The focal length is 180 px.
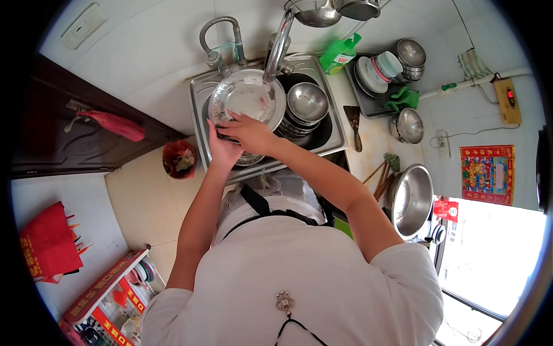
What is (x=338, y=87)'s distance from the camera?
26.90 inches

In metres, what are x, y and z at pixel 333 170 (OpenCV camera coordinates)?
(0.106, -0.002, 0.352)

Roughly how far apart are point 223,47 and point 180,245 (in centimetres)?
55.3

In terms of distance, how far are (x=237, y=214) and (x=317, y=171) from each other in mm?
199

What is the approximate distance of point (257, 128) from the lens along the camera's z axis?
0.391m

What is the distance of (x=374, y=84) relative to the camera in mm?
673

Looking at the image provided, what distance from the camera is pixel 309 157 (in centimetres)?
36.4

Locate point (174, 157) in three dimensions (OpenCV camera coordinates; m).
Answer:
(-0.799, -0.099, 1.143)

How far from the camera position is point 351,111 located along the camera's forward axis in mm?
702

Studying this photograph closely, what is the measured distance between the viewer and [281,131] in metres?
0.697

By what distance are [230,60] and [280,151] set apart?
407mm

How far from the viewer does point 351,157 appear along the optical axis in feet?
2.297

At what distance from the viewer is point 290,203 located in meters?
0.405

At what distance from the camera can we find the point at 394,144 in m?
0.776

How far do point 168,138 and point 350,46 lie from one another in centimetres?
130.9

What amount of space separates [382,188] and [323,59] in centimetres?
63.5

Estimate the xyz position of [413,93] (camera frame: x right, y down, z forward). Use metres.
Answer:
(0.697, -0.408, 0.672)

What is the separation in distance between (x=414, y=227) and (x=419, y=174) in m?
0.280
